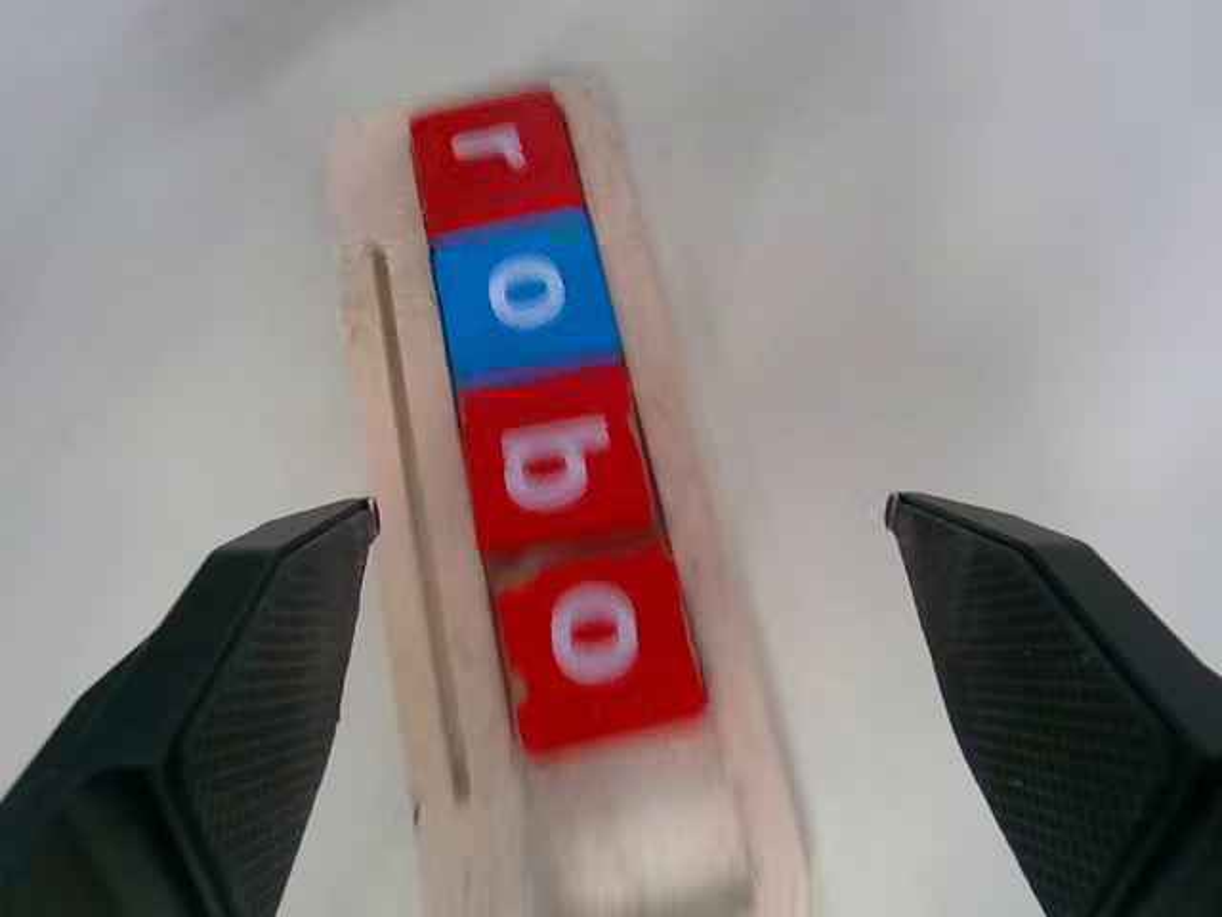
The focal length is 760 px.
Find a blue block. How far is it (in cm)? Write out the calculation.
Location: (527, 314)
Edge pixels: (444, 316), (604, 282)
Span in pixels = sqrt((604 - 444)^2 + (316 - 282)^2) = 164 px
Real span ≈ 3.1 cm
Distance = focal length * real span / span in pixels = 760 * 3.1 / 164 = 14.4 cm
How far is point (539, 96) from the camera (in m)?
0.159
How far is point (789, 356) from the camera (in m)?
0.146
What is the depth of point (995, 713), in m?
0.078
